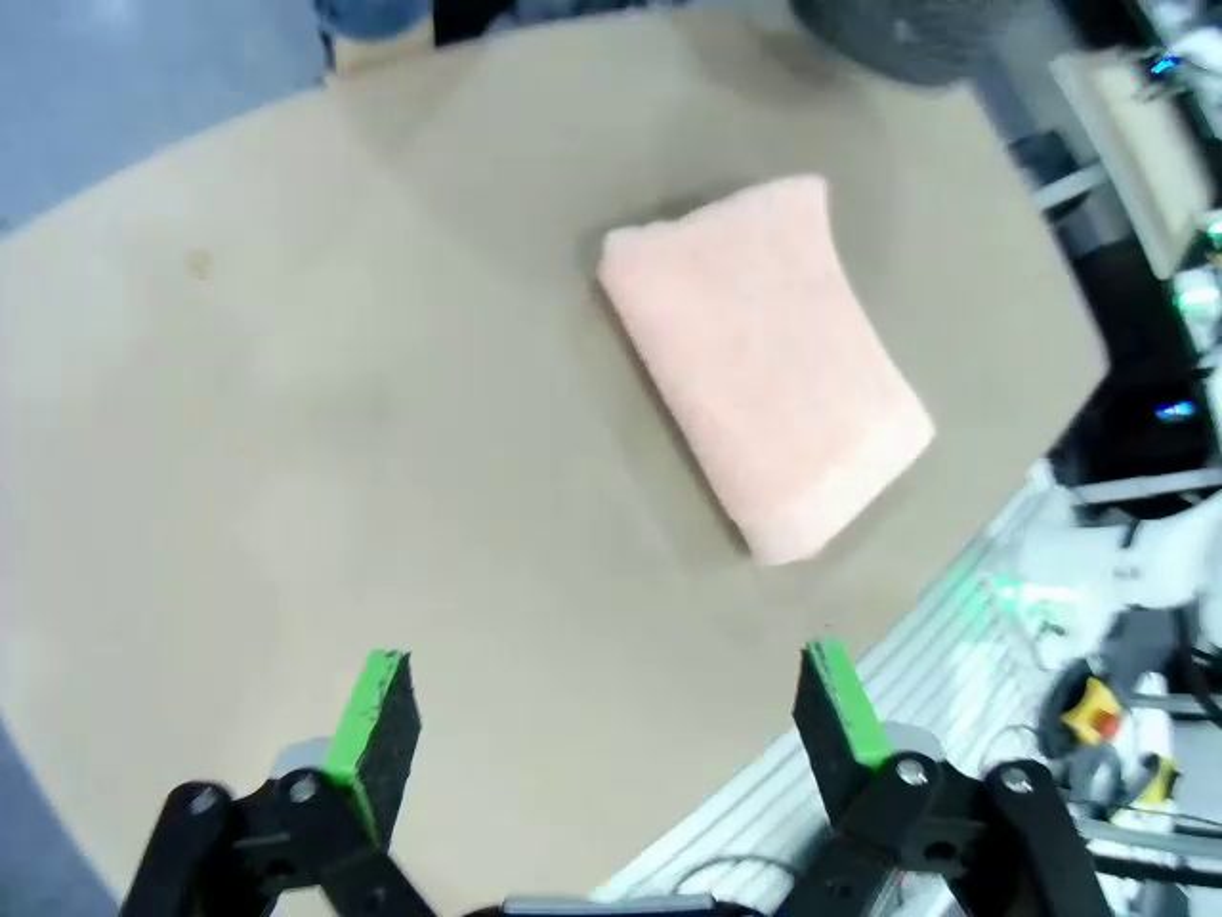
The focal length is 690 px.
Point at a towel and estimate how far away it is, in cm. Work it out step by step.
Location: (768, 362)
Opposite edges: (702, 209), (845, 528)
Apparent size = √((845 − 702)² + (528 − 209)²) = 350 px
True size ≈ 24.6 cm
Distance from the camera = focal length × true size / apparent size = 690 × 24.6 / 350 = 48.5 cm
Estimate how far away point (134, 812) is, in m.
0.314
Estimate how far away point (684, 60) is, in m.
0.564
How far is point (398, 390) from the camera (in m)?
0.423
